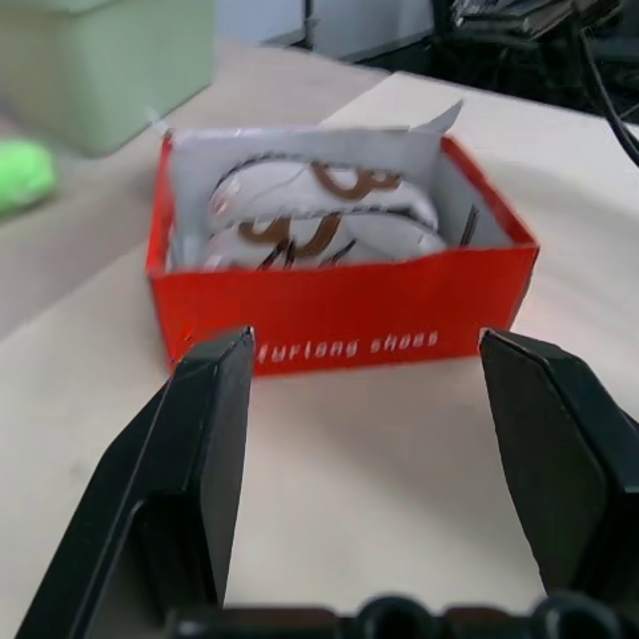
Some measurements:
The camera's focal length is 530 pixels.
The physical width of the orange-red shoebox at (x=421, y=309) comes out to 194 millimetres.
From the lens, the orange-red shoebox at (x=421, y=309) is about 278 millimetres away.
